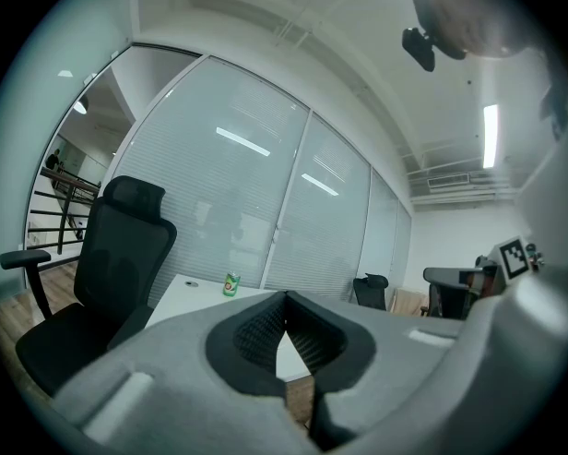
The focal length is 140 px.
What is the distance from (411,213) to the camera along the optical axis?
2.621m

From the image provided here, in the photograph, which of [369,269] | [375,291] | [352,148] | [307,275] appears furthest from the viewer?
[369,269]

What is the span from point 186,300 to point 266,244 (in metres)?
0.576

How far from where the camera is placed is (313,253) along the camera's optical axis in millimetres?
1120

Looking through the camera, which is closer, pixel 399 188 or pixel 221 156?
pixel 221 156

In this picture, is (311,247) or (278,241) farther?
(311,247)

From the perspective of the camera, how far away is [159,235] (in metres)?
0.529

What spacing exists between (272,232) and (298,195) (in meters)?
0.351

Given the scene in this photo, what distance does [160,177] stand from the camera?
2.015ft

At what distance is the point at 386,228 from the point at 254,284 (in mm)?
2023

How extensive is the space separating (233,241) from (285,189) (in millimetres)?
508

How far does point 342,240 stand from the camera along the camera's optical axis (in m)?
1.293

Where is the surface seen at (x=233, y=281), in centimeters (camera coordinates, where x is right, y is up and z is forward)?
(-23.5, -25.0, 60.9)

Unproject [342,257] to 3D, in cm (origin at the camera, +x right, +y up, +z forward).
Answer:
(57.7, -29.4, 129.7)

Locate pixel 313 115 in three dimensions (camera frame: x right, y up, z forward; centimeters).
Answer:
(28.3, 110.8, 113.9)

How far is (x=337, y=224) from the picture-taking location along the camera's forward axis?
1.251 meters

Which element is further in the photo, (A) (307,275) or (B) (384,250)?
(B) (384,250)

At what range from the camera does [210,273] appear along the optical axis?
758 mm

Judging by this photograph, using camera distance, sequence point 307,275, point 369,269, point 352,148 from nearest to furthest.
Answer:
1. point 307,275
2. point 352,148
3. point 369,269

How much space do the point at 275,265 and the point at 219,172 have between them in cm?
71.0

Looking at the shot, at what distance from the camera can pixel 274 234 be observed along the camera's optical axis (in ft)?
3.091

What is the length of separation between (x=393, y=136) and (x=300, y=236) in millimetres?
3021

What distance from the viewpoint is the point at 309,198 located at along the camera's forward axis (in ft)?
3.594
